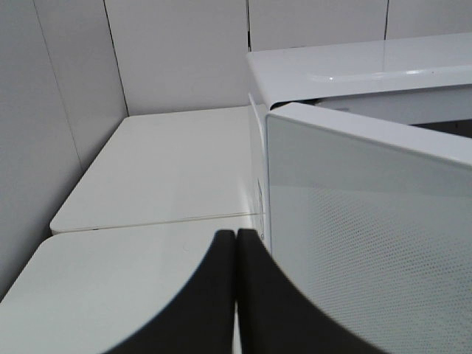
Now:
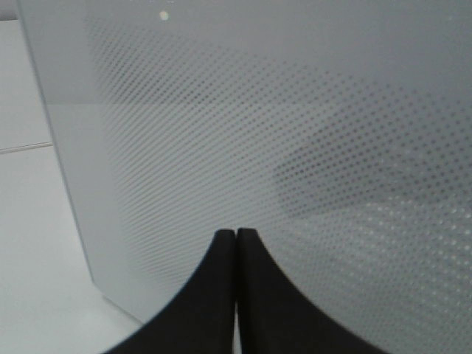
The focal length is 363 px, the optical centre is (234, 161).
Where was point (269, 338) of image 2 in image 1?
on the gripper
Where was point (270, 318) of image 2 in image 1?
on the gripper
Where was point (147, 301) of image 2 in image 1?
hidden
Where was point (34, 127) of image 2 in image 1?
[216, 197]
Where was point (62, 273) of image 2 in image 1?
hidden
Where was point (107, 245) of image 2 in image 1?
hidden
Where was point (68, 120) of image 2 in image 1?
[281, 219]
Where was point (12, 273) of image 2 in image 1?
hidden
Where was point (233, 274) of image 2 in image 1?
on the gripper
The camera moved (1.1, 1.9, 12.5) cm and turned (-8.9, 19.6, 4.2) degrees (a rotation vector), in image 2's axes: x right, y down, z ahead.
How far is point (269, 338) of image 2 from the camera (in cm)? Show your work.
Match in image 1: it moves with the camera, so can't triangulate
Estimated depth: about 6.2 cm
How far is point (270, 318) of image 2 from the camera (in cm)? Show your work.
Match in image 1: it moves with the camera, so can't triangulate
Estimated depth: about 7.0 cm
